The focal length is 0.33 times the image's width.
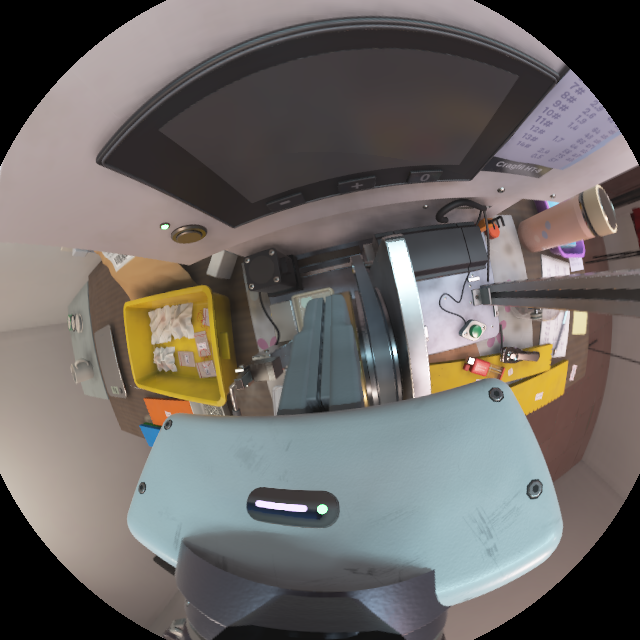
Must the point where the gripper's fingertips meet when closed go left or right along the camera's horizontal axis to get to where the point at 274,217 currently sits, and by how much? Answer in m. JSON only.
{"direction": "left", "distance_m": 0.034}

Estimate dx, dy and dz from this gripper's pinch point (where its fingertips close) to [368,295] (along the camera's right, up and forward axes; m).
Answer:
(0.029, 0.002, 0.005)

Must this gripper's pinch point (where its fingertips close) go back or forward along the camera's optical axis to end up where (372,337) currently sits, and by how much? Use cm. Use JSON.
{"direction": "back", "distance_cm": 1.9}

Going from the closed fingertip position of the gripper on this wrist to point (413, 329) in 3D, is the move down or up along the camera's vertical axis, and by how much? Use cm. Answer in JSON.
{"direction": "down", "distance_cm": 2.0}

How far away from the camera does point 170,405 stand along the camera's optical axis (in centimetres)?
37.4

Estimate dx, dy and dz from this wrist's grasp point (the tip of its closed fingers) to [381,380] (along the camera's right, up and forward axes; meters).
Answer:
(0.031, -0.052, -0.023)

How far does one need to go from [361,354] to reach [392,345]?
2.0 cm

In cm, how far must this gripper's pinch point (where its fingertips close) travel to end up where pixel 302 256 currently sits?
17.4

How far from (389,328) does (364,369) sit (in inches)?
1.15

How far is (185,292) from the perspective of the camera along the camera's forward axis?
269 millimetres

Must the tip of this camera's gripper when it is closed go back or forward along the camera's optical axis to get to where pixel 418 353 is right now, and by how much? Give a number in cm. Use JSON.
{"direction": "back", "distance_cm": 4.6}

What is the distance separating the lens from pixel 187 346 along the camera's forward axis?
35.6 centimetres

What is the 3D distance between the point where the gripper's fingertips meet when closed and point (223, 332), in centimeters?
20.5

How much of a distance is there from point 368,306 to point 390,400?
0.06 meters

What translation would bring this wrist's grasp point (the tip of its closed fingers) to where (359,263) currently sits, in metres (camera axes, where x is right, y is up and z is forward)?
(0.031, 0.038, 0.051)

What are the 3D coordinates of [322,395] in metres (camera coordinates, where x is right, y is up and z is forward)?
(0.001, -0.025, 0.067)

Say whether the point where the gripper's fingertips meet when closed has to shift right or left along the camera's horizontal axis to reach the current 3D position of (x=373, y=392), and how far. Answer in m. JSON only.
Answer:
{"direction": "right", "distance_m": 0.026}

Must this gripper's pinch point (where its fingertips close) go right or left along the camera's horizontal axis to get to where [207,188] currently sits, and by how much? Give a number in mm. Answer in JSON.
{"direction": "left", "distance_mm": 50}

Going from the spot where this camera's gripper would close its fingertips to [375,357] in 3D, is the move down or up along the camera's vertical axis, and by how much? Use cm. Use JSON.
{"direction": "down", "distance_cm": 3.8}

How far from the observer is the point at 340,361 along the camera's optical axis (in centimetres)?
7.7
